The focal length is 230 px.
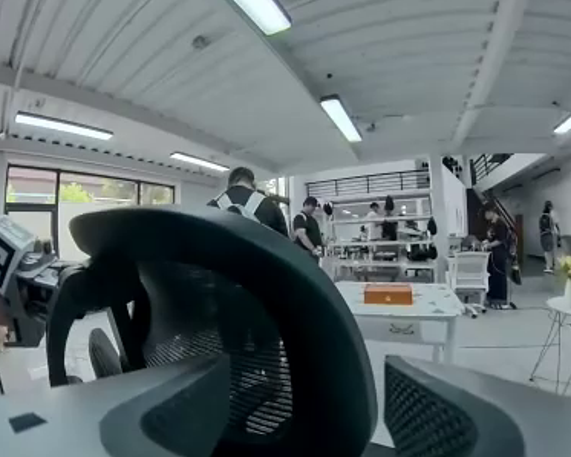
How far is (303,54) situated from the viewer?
1965 mm

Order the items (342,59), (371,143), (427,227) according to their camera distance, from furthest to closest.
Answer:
1. (371,143)
2. (427,227)
3. (342,59)

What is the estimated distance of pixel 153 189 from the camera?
16.561 ft

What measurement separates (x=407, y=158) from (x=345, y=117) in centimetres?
231.2

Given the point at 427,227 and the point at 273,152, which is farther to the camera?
the point at 273,152

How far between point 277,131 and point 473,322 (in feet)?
13.325

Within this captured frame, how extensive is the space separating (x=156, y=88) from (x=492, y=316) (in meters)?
5.117

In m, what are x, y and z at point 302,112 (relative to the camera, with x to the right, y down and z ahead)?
(0.220, -1.652, 3.125)

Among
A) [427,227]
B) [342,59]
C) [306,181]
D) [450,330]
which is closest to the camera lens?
[450,330]

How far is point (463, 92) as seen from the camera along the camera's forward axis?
222.6cm

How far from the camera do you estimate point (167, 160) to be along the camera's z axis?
470.1 centimetres

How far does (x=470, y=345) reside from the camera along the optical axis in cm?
177.0

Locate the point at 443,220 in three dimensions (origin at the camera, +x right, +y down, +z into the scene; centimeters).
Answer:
(282.6, -19.2, 361.5)

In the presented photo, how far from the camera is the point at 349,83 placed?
240.6 centimetres

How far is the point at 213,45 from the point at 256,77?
0.630 metres

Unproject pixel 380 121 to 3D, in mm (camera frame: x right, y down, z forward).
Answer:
(1453, -1691, 3286)

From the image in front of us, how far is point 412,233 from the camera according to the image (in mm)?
3729

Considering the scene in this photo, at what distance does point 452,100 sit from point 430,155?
150.8 cm

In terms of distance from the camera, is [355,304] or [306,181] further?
[306,181]

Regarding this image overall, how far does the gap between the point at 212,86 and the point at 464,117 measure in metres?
3.457

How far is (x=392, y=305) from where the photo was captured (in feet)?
3.405

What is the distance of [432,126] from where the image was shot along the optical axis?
3267mm

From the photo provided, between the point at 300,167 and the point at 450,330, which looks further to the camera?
the point at 300,167
